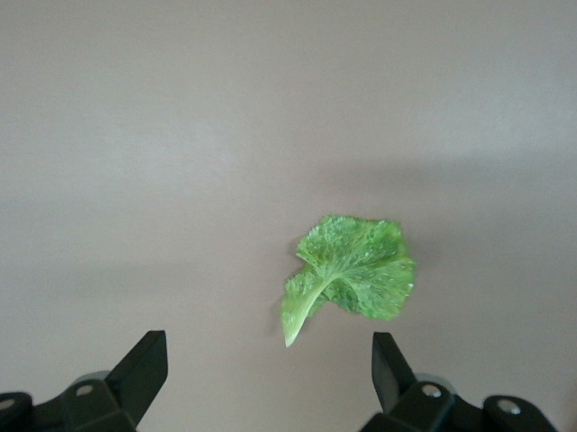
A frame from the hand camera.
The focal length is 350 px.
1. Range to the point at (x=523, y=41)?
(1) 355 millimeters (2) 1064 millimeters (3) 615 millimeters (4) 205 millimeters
1
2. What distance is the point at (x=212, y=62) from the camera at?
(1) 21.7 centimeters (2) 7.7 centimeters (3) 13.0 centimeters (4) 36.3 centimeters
4
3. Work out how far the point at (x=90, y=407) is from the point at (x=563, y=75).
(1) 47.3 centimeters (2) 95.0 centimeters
1
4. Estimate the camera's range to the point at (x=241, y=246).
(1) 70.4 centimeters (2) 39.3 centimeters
2
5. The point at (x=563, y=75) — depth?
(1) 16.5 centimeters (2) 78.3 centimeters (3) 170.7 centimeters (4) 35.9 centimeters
4
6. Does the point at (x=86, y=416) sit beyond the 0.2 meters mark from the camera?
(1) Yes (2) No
2
